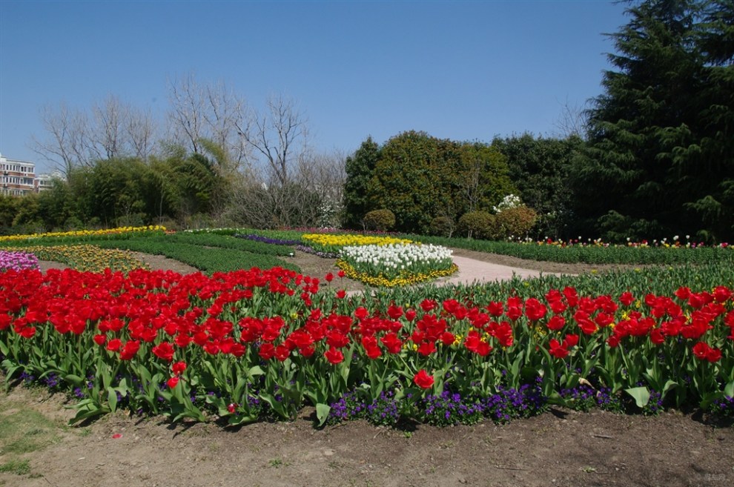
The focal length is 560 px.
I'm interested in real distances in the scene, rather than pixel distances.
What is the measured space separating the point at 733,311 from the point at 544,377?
3.93ft

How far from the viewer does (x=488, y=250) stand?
47.2 feet

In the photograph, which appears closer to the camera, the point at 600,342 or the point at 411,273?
the point at 600,342

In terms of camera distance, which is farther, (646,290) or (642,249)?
(642,249)

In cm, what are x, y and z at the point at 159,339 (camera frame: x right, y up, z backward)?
(-145, -67, -388)

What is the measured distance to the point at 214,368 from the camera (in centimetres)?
341

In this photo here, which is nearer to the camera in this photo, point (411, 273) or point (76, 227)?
point (411, 273)

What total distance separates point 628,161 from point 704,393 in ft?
48.0

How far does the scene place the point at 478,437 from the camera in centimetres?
312

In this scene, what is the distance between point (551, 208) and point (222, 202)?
50.0 feet

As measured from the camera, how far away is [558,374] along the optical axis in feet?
11.5

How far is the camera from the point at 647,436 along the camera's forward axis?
10.0 feet

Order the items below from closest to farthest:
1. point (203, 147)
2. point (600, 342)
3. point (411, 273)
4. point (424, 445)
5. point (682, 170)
point (424, 445), point (600, 342), point (411, 273), point (682, 170), point (203, 147)

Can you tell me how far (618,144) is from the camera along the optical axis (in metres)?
16.7

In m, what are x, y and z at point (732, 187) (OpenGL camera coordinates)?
(9.25, 1.41, -14.03)

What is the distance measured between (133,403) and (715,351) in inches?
135

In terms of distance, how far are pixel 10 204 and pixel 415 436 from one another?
3236 centimetres

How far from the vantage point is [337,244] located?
13297mm

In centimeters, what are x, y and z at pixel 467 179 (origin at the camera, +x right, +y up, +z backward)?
(374, 240, -2069)

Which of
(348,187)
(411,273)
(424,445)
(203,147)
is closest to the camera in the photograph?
(424,445)

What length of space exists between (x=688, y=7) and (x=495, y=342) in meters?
17.8

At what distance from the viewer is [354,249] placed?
11.3m

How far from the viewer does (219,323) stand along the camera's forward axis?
3.38 metres
